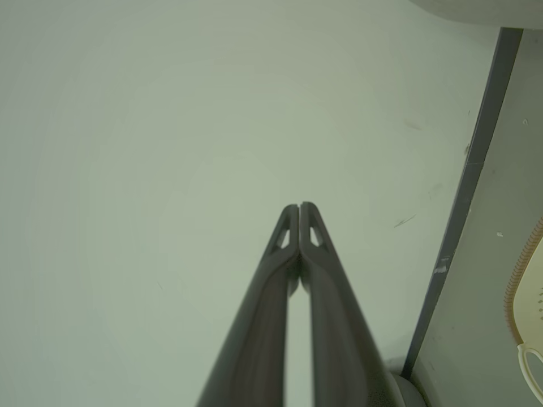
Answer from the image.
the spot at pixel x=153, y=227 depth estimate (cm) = 63.5
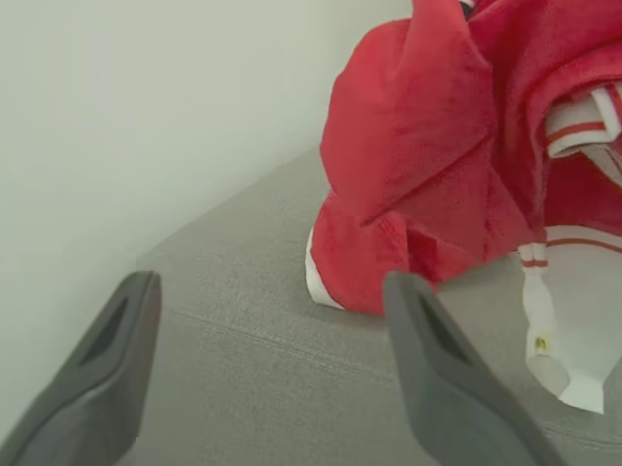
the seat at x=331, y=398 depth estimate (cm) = 43.4
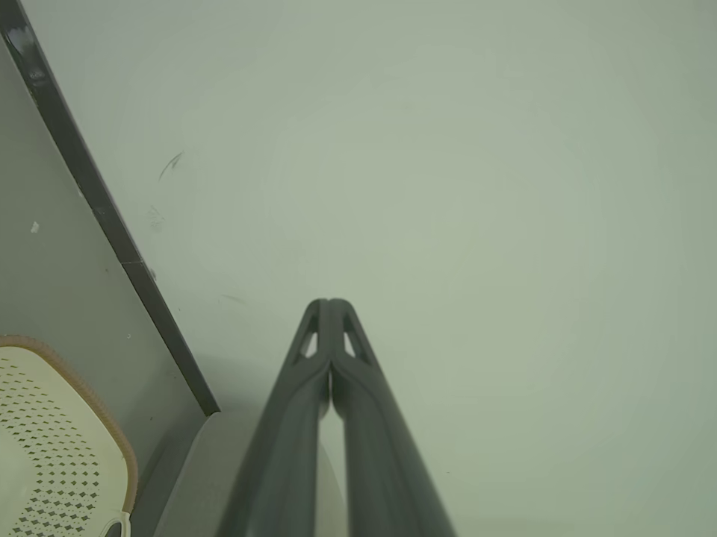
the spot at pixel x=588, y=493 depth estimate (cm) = 92.3
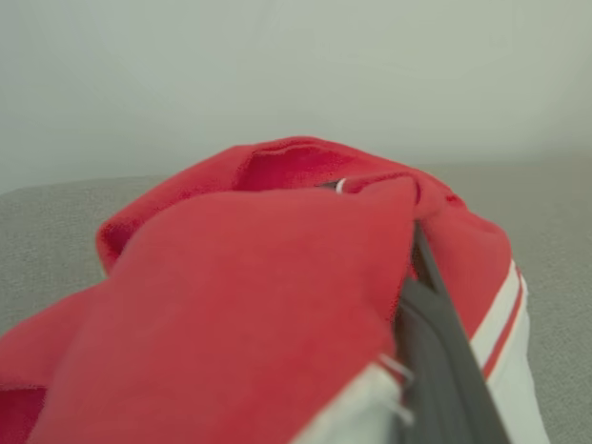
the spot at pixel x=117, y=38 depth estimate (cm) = 46.3
